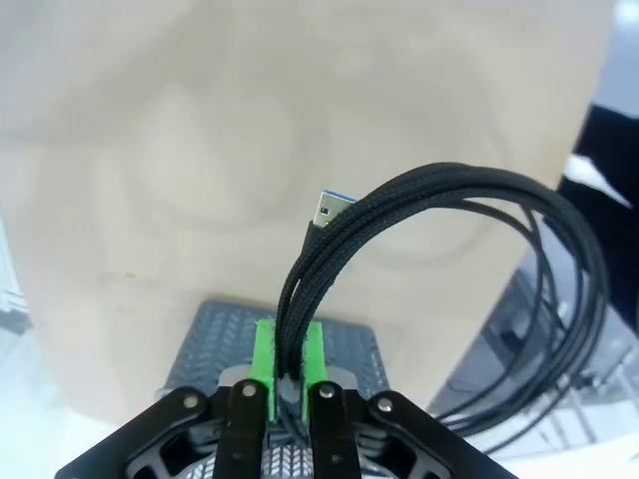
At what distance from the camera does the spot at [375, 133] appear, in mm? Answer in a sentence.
From the lens, the spot at [375, 133] is about 284 millimetres away.
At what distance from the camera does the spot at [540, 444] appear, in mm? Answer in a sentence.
From the lens, the spot at [540, 444] is about 1515 millimetres away.
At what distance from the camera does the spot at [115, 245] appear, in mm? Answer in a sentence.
From the lens, the spot at [115, 245] is about 334 millimetres away.
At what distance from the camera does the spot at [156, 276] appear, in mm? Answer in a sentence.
From the lens, the spot at [156, 276] is about 355 millimetres away.
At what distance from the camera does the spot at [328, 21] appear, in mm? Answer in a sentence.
From the lens, the spot at [328, 21] is about 237 millimetres away.
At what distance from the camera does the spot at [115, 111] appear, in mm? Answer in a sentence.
From the lens, the spot at [115, 111] is about 266 millimetres away.
